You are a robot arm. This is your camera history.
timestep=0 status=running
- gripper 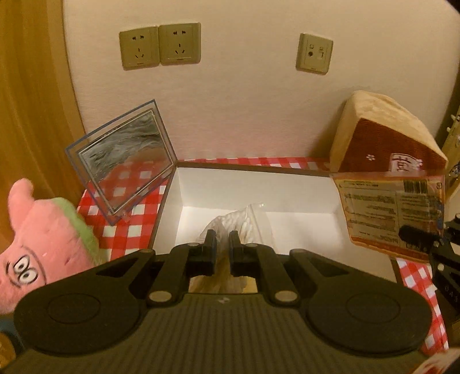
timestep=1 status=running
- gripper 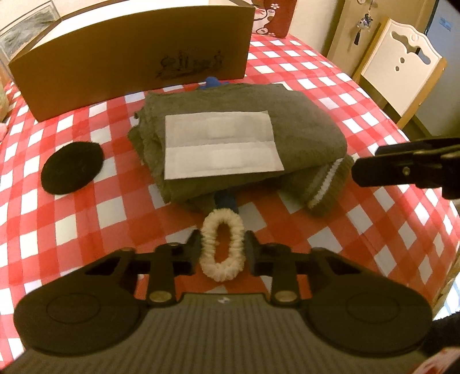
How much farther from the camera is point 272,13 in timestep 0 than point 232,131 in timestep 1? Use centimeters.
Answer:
15.8cm
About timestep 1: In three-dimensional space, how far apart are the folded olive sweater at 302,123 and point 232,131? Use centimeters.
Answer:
~7.0cm
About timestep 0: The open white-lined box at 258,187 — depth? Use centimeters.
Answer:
~38.2cm
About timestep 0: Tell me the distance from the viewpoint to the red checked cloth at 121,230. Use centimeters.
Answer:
~38.0cm
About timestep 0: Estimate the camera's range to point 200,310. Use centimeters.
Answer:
~5.4cm
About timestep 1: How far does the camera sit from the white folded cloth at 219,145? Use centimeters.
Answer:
~16.8cm
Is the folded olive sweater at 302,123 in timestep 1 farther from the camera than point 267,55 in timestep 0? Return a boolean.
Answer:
false
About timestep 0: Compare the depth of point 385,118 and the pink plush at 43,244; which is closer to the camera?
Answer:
the pink plush at 43,244
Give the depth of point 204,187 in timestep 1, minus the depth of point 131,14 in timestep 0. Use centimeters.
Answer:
-14.4cm
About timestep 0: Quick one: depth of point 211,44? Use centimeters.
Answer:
~37.3cm
